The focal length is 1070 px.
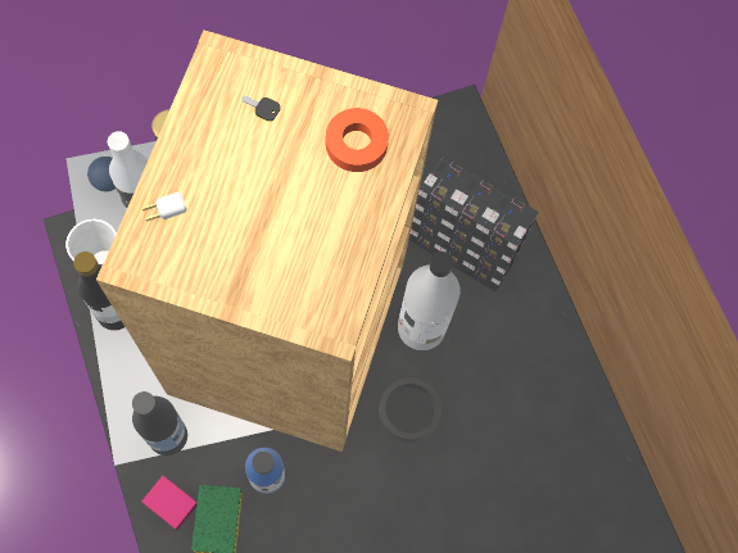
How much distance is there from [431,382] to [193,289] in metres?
0.623

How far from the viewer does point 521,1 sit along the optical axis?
1578 mm

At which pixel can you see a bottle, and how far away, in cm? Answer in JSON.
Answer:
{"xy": [158, 424], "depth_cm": 144.7}

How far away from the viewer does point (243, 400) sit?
148.5cm

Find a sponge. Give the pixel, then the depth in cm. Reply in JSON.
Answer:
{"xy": [217, 520], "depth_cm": 154.2}

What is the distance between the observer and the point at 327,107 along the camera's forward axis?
1196 mm

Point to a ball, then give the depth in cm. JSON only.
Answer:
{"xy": [100, 173], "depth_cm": 168.6}

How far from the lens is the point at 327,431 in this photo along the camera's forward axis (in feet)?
4.919

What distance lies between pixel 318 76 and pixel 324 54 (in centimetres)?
138.0

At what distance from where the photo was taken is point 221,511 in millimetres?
1546

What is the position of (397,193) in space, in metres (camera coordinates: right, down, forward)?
(0.031, -0.091, 1.165)

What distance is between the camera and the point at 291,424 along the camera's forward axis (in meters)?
1.531

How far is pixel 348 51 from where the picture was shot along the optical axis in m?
2.558

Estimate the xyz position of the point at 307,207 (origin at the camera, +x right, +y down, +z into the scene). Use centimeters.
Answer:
(-6.7, -7.5, 115.6)

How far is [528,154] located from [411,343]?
0.382 meters

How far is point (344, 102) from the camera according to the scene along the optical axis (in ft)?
3.934

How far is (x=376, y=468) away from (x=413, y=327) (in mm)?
222
